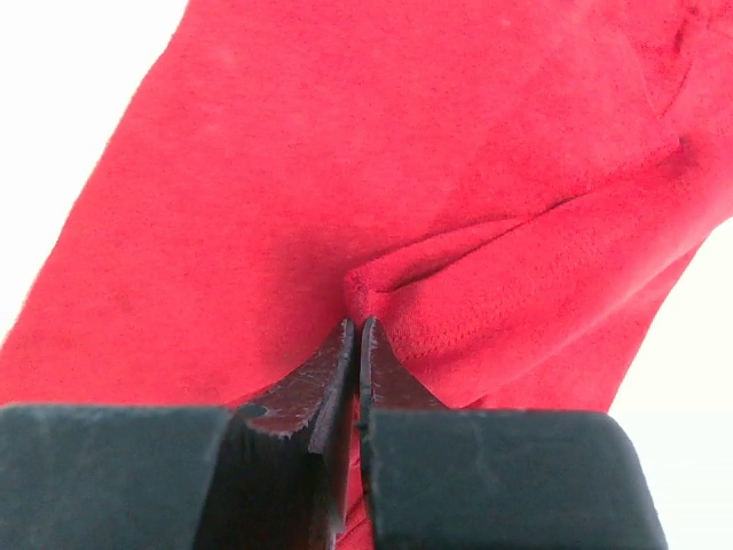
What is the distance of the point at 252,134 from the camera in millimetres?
138

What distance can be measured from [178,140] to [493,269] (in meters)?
0.121

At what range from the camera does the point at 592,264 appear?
0.185 m

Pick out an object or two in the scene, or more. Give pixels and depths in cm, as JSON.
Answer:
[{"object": "long bright red cloth t-shirt", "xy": [343, 171], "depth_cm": 14.9}]

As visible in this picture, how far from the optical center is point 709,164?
0.622ft

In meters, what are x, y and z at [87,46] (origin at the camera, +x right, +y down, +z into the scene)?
(-0.081, -0.064, 0.126)

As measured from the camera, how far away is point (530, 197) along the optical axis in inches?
7.02

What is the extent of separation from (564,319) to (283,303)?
11.5 centimetres

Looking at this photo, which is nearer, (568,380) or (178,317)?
(178,317)

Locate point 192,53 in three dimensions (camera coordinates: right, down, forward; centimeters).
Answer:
(-5.3, -6.3, 12.9)

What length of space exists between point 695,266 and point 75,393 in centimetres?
27.7

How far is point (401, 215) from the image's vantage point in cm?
16.0

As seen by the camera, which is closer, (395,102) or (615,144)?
(395,102)

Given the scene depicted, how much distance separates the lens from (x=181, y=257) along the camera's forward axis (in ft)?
0.458

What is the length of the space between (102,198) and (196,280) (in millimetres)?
36

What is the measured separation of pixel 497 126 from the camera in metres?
0.163

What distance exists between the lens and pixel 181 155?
134mm

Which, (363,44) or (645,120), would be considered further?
(645,120)
